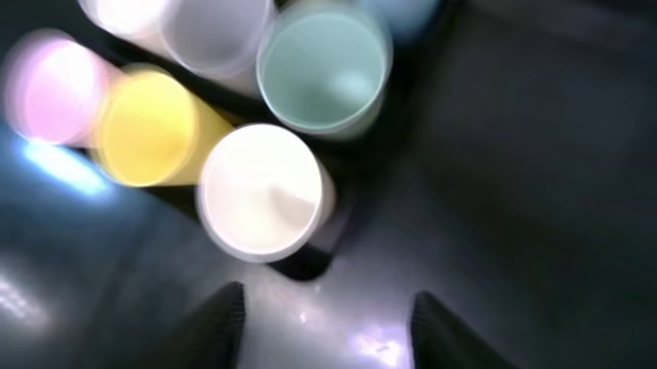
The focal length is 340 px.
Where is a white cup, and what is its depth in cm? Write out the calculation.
Location: (265, 198)
Edges: (214, 240), (307, 147)
Size in pixels = √((307 − 214)² + (240 − 147)²) = 132 px
Actual size ≈ 7.4 cm
Depth = focal length × actual size / size in pixels = 340 × 7.4 / 132 = 19.1 cm
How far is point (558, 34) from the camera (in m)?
0.241
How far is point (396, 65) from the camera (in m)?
0.264
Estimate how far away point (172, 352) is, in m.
0.064
